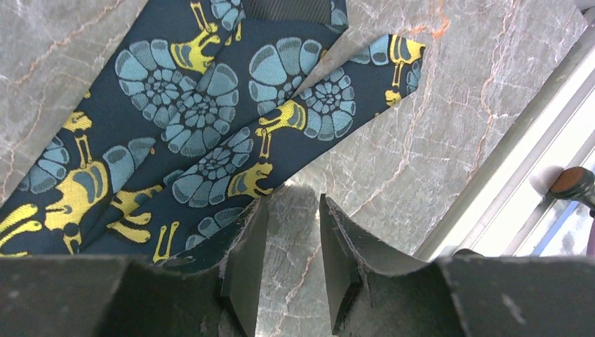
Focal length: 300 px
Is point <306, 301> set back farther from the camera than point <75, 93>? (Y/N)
Y.
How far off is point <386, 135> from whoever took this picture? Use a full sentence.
The range from the camera to point <386, 135> is 16.7 cm.
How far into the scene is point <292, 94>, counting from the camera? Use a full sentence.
The depth of point <292, 94> is 15.2 cm.
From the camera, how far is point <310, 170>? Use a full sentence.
The camera sees point <310, 170> at a depth of 15.9 cm.
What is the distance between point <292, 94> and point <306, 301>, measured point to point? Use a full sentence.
The actual distance between point <292, 94> and point <306, 301> is close to 11.0 cm.
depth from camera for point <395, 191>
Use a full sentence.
Point <395, 191> lies at roughly 17.1 cm from the camera.
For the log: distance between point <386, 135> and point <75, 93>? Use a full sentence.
A straight line from point <386, 135> to point <75, 93> would be 15.2 cm long.
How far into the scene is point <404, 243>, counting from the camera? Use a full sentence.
Point <404, 243> lies at roughly 17.5 cm from the camera.
